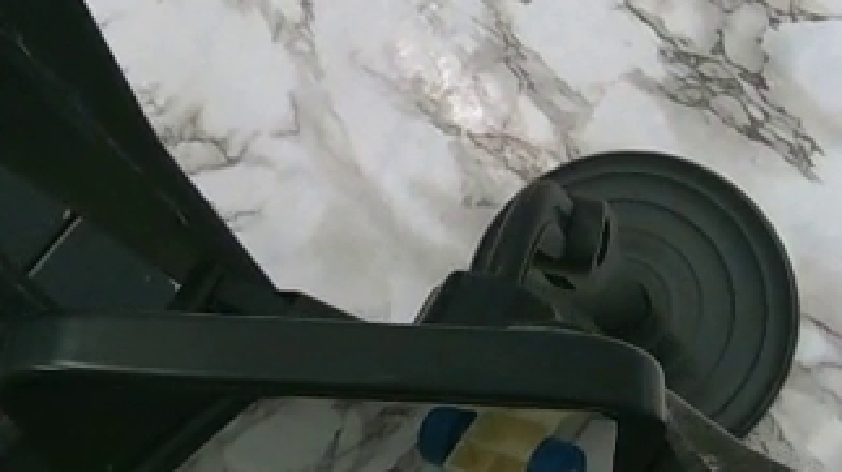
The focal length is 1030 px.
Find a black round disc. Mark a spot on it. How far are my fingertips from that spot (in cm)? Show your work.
Where the fingertips would meet: pixel (348, 384), depth ≈ 14.9 cm
Black round disc: pixel (710, 262), depth ≈ 34.0 cm
Forward = object depth − fingertip depth = 34.0 − 14.9 = 19.1 cm
Right of the fingertips ≈ 11.2 cm
Down from the fingertips ≈ -1.5 cm
Distance = √(forward² + right² + down²) = √(19.1² + 11.2² + (-1.5)²) = 22.2 cm
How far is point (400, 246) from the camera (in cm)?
38.7
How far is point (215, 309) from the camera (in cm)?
17.7
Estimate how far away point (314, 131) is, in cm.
40.6
